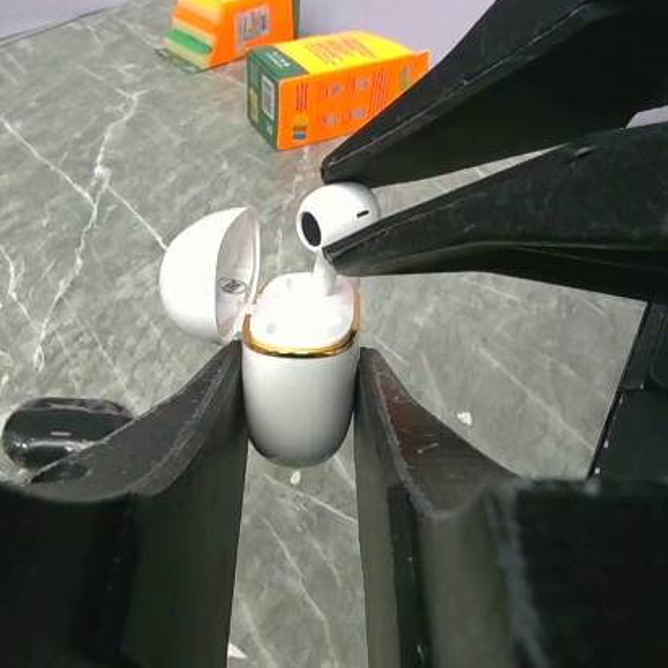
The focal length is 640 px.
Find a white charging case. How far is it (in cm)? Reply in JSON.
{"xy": [299, 334], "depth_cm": 11.8}
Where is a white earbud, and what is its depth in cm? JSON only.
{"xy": [336, 209], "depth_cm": 13.0}
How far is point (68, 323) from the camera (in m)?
0.408
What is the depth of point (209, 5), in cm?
67.2
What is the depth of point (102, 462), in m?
0.079
